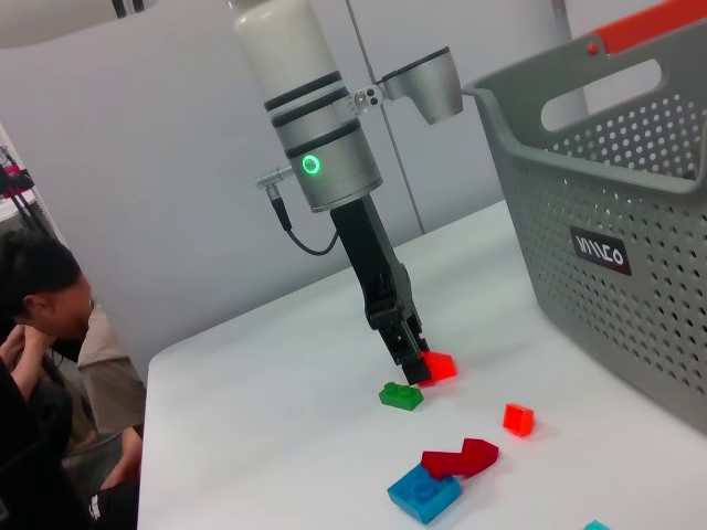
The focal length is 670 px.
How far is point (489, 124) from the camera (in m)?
0.46
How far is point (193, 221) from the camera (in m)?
0.79
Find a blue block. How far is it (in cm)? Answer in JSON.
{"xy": [423, 496], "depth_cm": 39.7}
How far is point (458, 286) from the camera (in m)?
0.67
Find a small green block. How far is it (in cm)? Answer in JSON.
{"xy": [399, 396], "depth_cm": 51.0}
